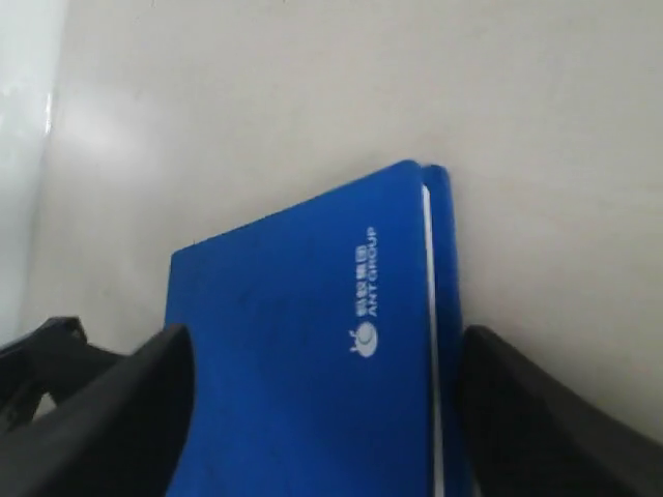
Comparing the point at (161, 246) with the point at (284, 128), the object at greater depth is the point at (161, 246).
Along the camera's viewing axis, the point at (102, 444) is 2.9 inches out.
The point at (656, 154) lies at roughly 3.9 inches from the camera.
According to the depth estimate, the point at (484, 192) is 5.1 inches from the camera.
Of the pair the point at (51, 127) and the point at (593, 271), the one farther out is the point at (51, 127).
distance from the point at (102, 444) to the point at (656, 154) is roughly 4.2 inches
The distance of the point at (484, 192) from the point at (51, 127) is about 32.3 inches.
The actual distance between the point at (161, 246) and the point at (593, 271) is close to 11.1 inches.
